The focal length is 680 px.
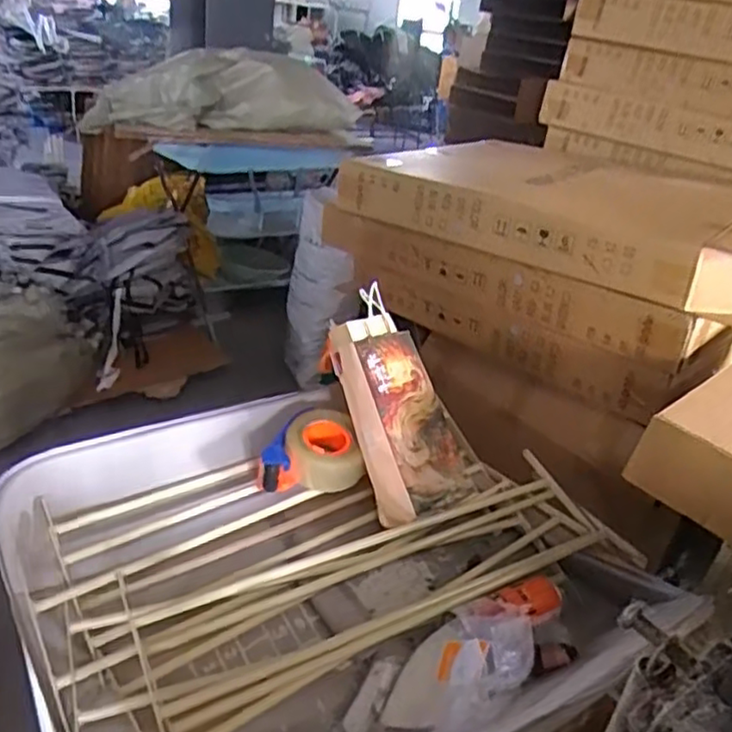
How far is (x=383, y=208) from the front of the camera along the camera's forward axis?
5.070ft

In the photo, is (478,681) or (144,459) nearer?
(478,681)

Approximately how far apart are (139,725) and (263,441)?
18.18 inches

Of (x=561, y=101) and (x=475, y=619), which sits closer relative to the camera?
(x=475, y=619)

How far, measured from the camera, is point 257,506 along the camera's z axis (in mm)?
1085

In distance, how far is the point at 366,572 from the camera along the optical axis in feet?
3.400

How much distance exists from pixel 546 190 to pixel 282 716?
1.139 meters

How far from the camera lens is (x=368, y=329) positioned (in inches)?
42.51

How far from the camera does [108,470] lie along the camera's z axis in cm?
102.2

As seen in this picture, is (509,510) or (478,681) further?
(509,510)

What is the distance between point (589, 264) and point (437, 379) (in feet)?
1.855

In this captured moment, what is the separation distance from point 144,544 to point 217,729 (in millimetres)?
309

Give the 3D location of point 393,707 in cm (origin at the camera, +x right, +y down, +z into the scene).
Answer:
(3.3, 41.6, 83.1)

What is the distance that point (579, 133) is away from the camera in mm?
2057

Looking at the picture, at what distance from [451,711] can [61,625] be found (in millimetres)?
506

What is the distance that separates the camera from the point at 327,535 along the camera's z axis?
3.586 ft

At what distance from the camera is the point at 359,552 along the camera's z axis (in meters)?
1.006

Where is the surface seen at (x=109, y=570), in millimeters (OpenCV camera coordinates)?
(-348, 278, 927)

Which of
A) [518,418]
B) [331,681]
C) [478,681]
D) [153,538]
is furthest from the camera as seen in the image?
[518,418]

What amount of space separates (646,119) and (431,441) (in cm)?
132.8

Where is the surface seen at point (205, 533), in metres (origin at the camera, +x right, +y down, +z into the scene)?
(-0.237, 0.247, 1.006)

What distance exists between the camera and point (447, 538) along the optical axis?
1091 millimetres

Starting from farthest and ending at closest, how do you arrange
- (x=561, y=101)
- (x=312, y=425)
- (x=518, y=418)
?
1. (x=561, y=101)
2. (x=518, y=418)
3. (x=312, y=425)
